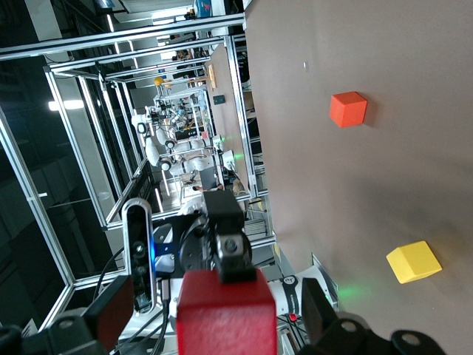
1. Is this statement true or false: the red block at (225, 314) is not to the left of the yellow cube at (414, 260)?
False.
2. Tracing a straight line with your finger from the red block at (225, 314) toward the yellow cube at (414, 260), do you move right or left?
Right.
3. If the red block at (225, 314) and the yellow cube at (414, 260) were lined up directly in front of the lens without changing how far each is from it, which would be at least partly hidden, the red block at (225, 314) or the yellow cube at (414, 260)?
The yellow cube.
